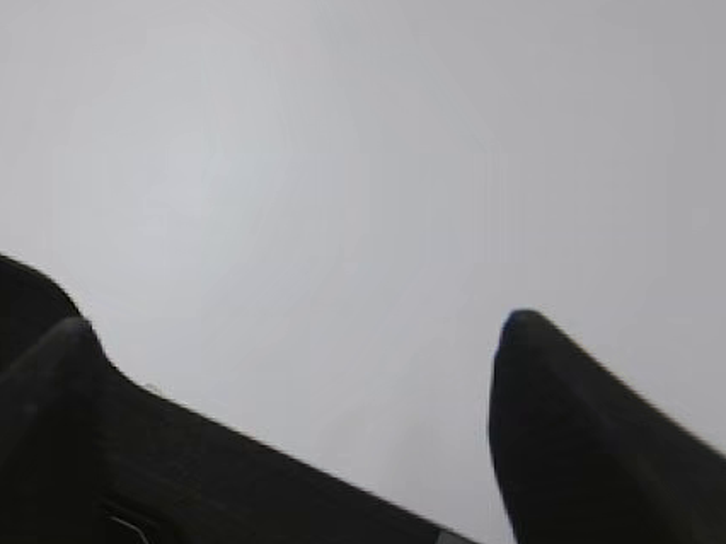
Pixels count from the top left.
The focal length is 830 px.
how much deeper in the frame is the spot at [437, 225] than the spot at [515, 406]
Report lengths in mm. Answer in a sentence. The distance from the camera to the spot at [437, 225] minus the distance to the spot at [515, 406] comes out to 226 mm.
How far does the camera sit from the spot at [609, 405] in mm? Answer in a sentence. The spot at [609, 405] appears at a camera distance of 95 mm.
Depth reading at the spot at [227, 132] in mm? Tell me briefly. The spot at [227, 132] sits 345 mm from the camera.
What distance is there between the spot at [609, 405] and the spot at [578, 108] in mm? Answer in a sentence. distance from the spot at [609, 405] to the spot at [578, 108] is roughly 286 mm
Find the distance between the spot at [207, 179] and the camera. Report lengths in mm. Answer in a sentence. Seen from the camera, the spot at [207, 179] lies at a depth of 338 mm.
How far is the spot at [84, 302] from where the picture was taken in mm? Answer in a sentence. The distance from the camera to the spot at [84, 302] comes out to 320 mm.
